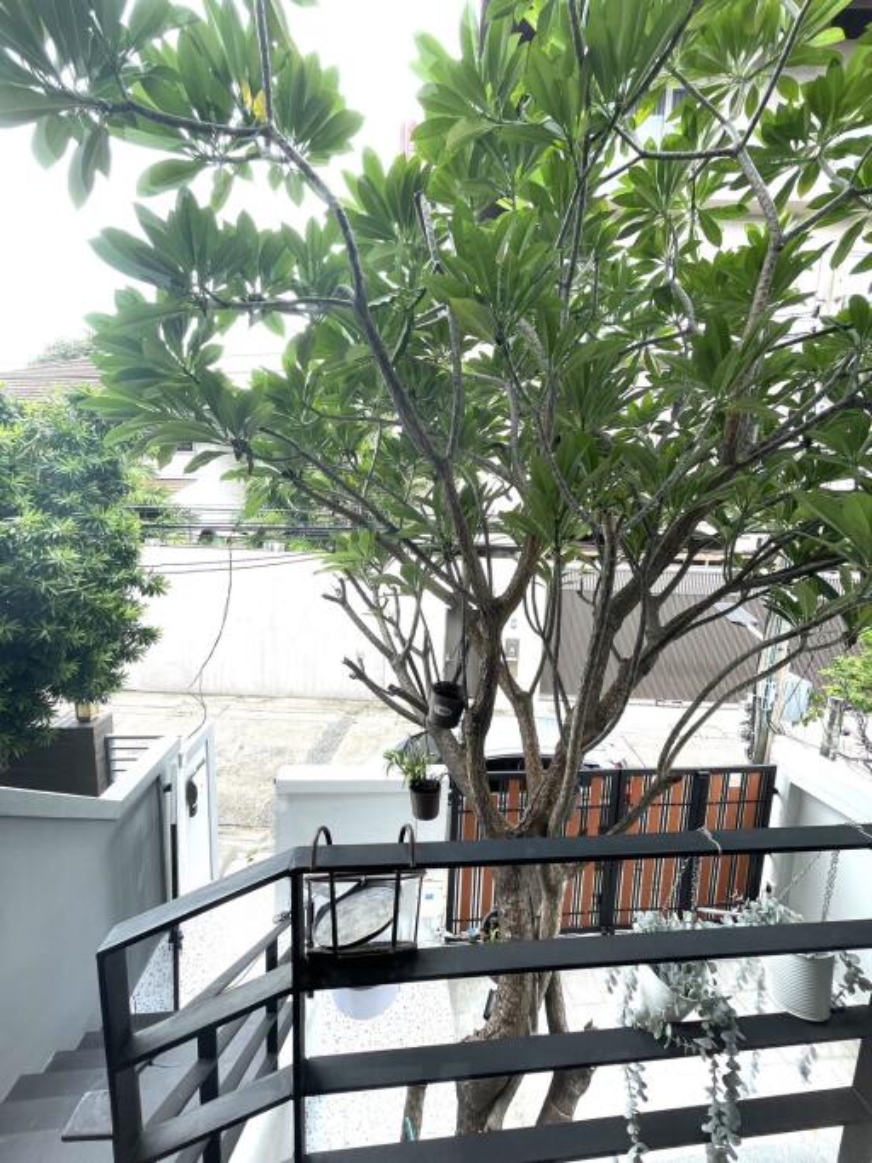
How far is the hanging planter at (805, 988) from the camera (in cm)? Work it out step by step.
Edges: (811, 954), (811, 1022)
Real span ≈ 10.2 cm
Span in pixels = 1022 - 954 = 68 px
Focal length ≈ 630 px
Distance from the camera = focal length · real span / span in pixels = 630 · 10.2 / 68 = 94.5 cm
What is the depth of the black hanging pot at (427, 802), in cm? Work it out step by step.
Edges: (424, 778), (424, 821)
Real span ≈ 14.3 cm
Span in pixels = 821 - 778 = 43 px
Distance from the camera = focal length · real span / span in pixels = 630 · 14.3 / 43 = 209.5 cm
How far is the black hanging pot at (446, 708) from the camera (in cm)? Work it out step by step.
Edges: (446, 680), (446, 730)
Real span ≈ 9.2 cm
Span in pixels = 730 - 680 = 50 px
Distance from the camera = focal length · real span / span in pixels = 630 · 9.2 / 50 = 115.9 cm
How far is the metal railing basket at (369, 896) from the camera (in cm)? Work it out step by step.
Edges: (403, 825), (403, 950)
Real span ≈ 15.9 cm
Span in pixels = 950 - 825 = 125 px
Distance from the camera = focal length · real span / span in pixels = 630 · 15.9 / 125 = 80.1 cm
